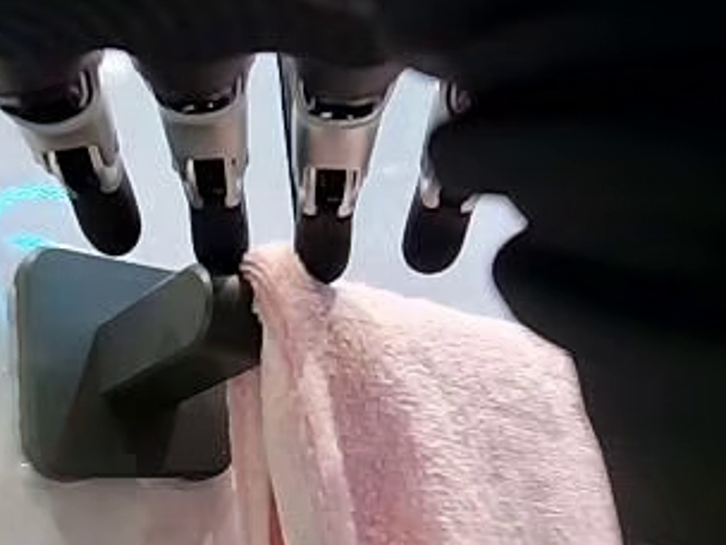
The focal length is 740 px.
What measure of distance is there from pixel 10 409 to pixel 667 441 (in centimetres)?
21.4

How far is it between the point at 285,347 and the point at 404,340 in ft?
0.139

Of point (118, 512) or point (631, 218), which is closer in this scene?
point (631, 218)

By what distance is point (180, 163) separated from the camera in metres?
0.162

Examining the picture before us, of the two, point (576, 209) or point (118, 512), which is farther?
point (118, 512)

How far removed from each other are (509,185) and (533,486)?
0.586ft

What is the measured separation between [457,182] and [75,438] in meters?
0.189

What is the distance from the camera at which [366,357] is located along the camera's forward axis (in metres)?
0.203

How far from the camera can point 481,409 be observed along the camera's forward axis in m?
0.224

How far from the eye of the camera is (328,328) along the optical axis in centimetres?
19.7

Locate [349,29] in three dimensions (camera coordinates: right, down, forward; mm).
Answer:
(-2, -27, 90)

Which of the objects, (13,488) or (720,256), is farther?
(13,488)

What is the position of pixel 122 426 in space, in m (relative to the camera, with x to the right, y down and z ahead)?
(-0.079, 0.051, 0.235)

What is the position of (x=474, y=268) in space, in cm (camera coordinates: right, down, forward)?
(5.8, 0.0, 40.6)

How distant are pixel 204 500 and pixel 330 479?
95 millimetres

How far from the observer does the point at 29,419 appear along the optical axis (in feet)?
0.715

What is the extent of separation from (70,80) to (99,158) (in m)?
0.038

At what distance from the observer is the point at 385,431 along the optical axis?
0.663 ft

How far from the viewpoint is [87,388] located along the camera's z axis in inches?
9.07

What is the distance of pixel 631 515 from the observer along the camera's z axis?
2.81 inches

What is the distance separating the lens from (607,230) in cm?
6.0
